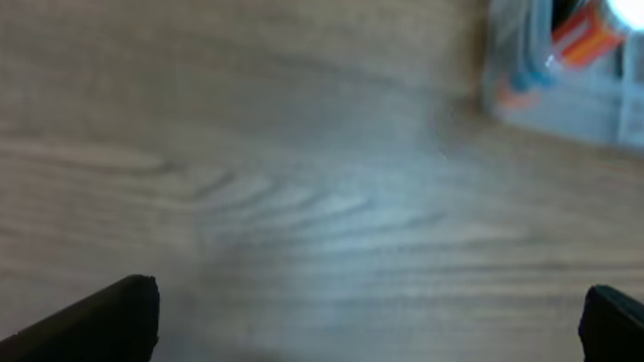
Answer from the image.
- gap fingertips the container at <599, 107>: 23 centimetres
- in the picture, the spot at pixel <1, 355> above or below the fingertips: below
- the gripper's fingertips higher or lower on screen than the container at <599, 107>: lower
